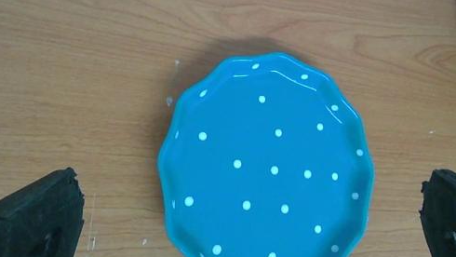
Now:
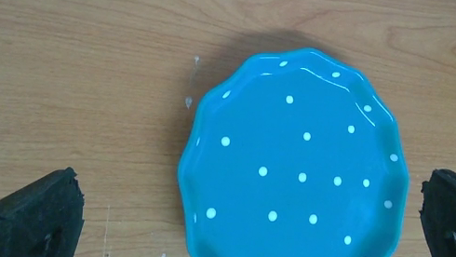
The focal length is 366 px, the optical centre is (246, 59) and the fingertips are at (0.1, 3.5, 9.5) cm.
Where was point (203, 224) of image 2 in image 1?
[182, 211]
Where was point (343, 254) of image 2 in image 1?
[314, 242]
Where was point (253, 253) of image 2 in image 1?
[229, 239]
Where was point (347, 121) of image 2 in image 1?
[316, 119]
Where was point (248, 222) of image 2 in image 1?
[223, 210]
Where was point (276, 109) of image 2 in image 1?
[249, 107]
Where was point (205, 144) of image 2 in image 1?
[183, 139]
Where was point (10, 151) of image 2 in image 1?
[5, 143]
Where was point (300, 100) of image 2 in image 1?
[271, 99]
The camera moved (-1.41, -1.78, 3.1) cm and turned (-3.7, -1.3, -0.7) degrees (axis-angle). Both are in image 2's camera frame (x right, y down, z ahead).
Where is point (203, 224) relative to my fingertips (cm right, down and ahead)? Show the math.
Match in image 1: (182, 211)
Lens distortion: small
Without the rotation = (182, 211) rotated by (3.7, 1.3, 0.7) degrees = (190, 183)
Parallax in y = 183 - 224 = -41 px
Pixels from centre = 183 - 59 = 124 px
Depth = (focal length * move down - pixels from centre * move ahead) / parallax = (366 * (-1.78) - 124 * 3.1) / (-41) = (-651.48 - 384.4) / (-41) = -1035.88 / (-41) = 25.3 cm
Right of the camera = (x - centre x) * depth / focal length = (203 - 246) * 25.3 / 366 = -3.0 cm
Down from the camera = (y - centre y) * depth / focal length = (224 - 59) * 25.3 / 366 = 11.4 cm
Offset = (right, down, depth) - fingertips = (-3.0, 11.4, 25.3) - (0.1, 3.5, 9.5) = (-3.1, 7.9, 15.8) cm
Between the fingers? no
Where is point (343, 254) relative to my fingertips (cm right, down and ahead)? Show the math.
Match in image 1: (314, 242)
Lens distortion: small
Without the rotation = (314, 242) rotated by (3.7, 1.3, 0.7) degrees = (318, 215)
Parallax in y = 215 - 254 = -39 px
Pixels from centre = 215 - 59 = 156 px
Depth = (focal length * move down - pixels from centre * move ahead) / parallax = (366 * (-1.78) - 156 * 3.1) / (-39) = (-651.48 - 483.6) / (-39) = -1135.08 / (-39) = 29.1 cm
Right of the camera: about 7.9 cm
Down from the camera: about 15.6 cm
Offset = (right, down, depth) - fingertips = (7.9, 15.6, 29.1) - (0.1, 3.5, 9.5) = (7.8, 12.1, 19.6) cm
Between the fingers? no
